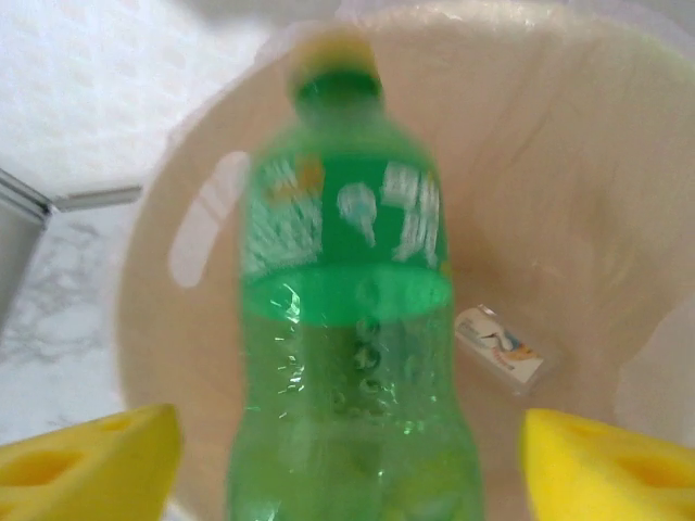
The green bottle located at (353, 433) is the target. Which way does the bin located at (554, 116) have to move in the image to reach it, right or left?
left

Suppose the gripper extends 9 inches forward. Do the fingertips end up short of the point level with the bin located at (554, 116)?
No.

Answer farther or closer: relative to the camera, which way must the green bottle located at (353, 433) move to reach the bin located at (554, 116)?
farther

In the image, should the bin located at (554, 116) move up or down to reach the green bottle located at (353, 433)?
down

